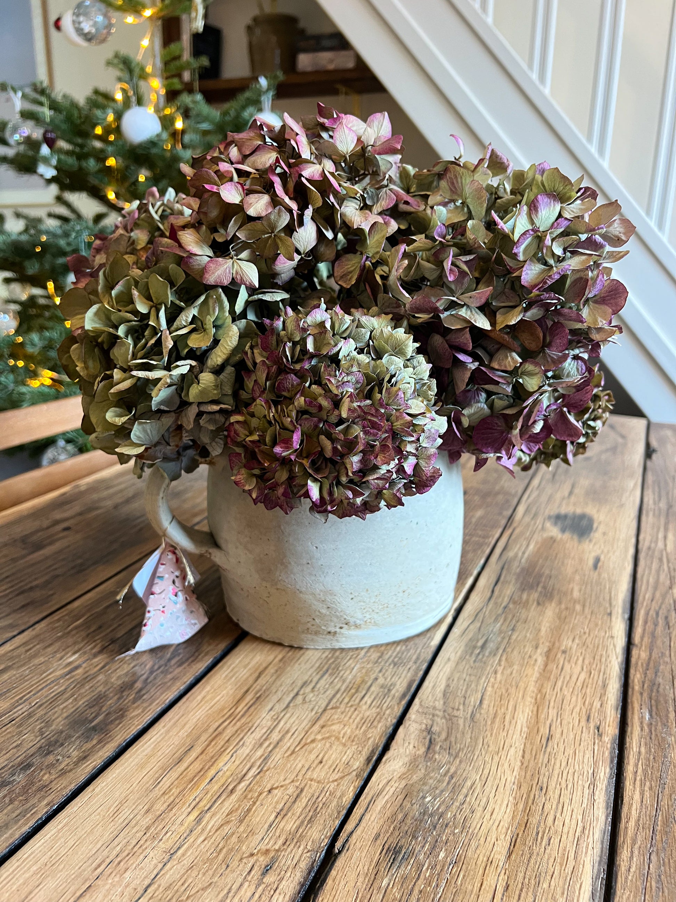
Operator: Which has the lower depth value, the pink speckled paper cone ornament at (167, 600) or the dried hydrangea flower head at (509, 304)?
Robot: dried hydrangea flower head
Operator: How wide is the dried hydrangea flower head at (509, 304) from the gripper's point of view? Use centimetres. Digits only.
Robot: 17.9
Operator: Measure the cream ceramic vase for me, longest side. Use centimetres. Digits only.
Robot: 21.2
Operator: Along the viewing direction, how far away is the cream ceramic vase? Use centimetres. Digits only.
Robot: 59.1
